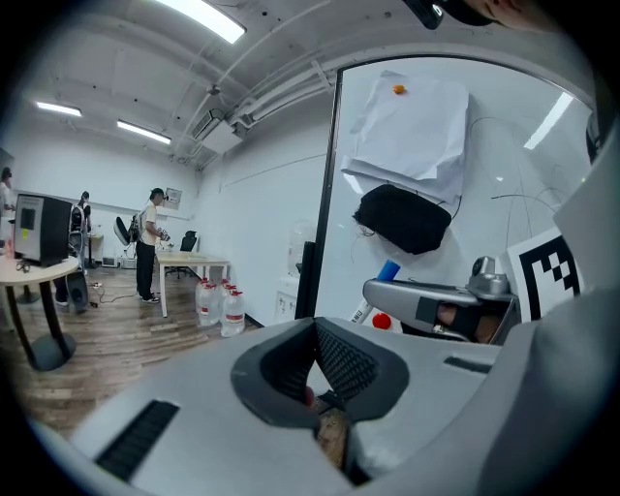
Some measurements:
Query: Given 1 meter, is pixel column 247, row 166 nearer the camera than that?
Result: no
Query: Estimate depth: pixel column 358, row 169.
Result: Its depth is about 0.243 meters.
Query: closer one? pixel column 218, row 240 / pixel column 374, row 173
Result: Pixel column 374, row 173, by the look of it.
